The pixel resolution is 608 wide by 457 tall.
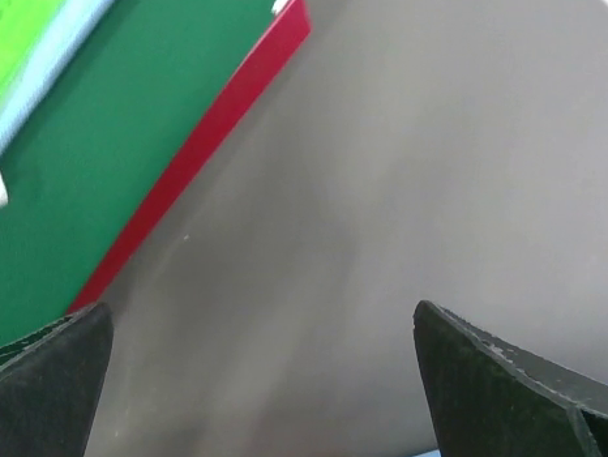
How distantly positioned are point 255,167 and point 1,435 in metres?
0.109

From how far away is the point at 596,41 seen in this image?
21.4 cm

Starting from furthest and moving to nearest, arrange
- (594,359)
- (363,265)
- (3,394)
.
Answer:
(594,359) > (363,265) > (3,394)

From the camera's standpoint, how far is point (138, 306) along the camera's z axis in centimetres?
16.1

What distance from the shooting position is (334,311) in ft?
0.611

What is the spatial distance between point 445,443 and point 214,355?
0.265 feet

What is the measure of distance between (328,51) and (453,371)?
11.1cm

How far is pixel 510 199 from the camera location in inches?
8.19

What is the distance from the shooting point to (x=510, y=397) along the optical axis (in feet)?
0.304

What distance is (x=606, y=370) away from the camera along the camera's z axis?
23.8 cm

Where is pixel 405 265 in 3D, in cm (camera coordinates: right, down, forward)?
(3.8, 1.4, 19.4)

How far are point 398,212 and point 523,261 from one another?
6.3cm

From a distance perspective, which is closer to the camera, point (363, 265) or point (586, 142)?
point (363, 265)

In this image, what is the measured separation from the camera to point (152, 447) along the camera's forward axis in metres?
0.167

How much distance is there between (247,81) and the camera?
163mm

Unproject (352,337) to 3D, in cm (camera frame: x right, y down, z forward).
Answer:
(1.8, 4.1, 19.0)

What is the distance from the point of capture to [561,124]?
0.699ft

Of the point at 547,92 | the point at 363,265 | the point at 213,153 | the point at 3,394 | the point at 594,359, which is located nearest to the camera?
the point at 3,394

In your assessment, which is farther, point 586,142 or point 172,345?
point 586,142

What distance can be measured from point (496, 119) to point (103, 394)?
174 millimetres

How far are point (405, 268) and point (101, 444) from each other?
0.404 feet

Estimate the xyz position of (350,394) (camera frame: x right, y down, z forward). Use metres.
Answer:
(0.017, 0.063, 0.192)

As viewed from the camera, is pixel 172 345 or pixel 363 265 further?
pixel 363 265
